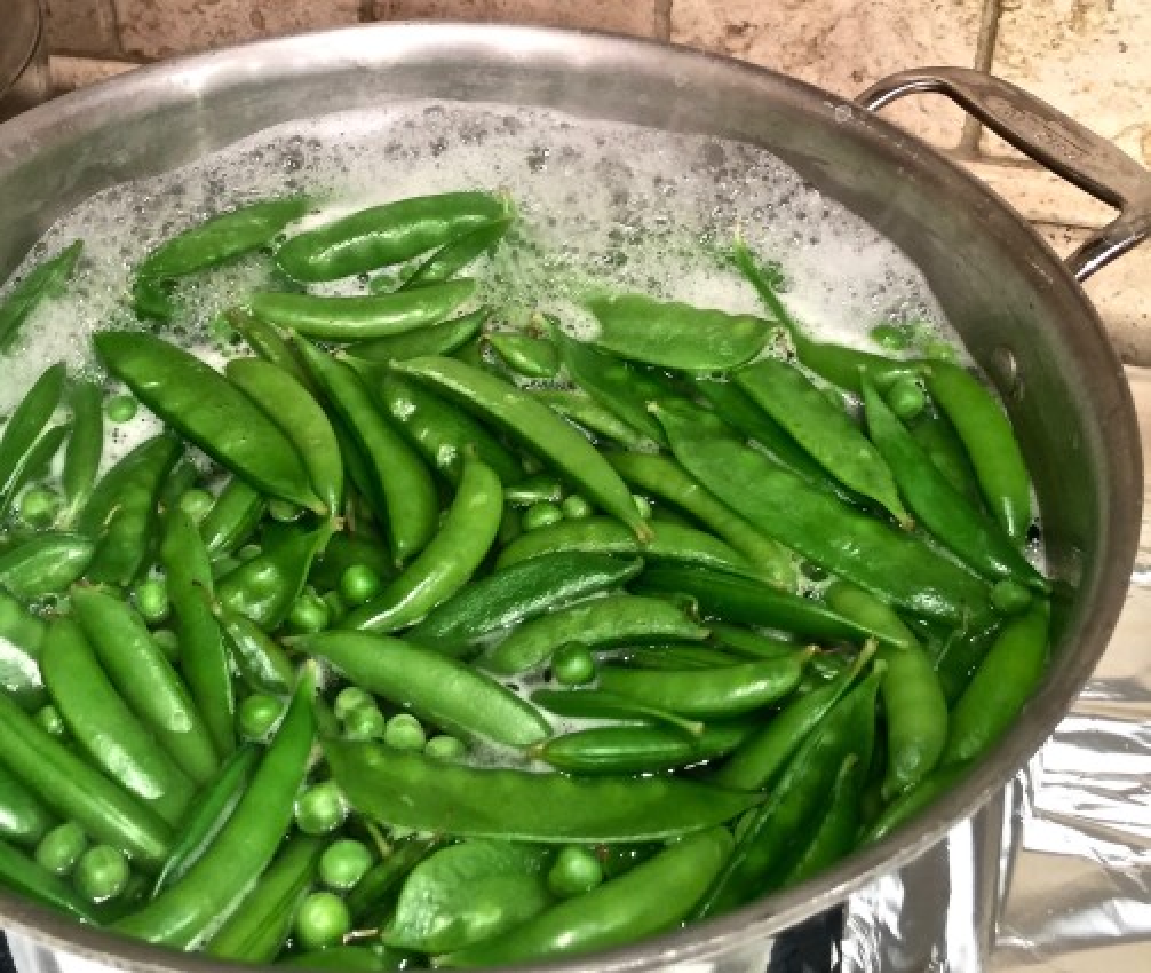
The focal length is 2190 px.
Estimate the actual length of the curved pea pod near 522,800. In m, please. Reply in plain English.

About 0.080 m.

